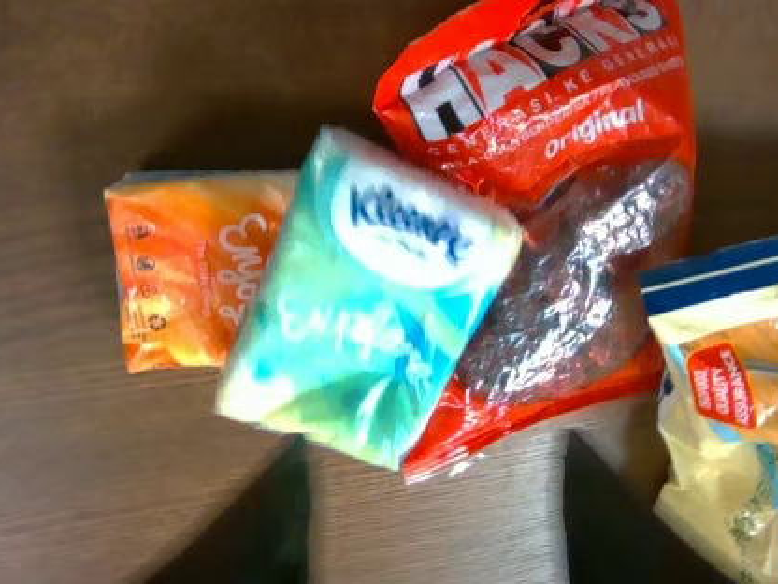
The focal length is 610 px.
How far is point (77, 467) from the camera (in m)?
0.191
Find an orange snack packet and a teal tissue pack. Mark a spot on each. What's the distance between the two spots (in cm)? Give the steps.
Orange snack packet: pixel (197, 221), depth ≈ 14.9 cm
Teal tissue pack: pixel (395, 249), depth ≈ 13.6 cm
Difference across the image ≈ 5.0 cm
Depth difference = 14.9 − 13.6 = 1.3 cm
Straight-line distance = √(difference across the image² + depth difference²) = √(5.0² + 1.3²) = 5.2 cm
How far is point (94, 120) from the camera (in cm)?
16.9
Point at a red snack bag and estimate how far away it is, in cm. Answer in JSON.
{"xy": [533, 98], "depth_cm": 16.1}
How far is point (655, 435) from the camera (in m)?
0.247
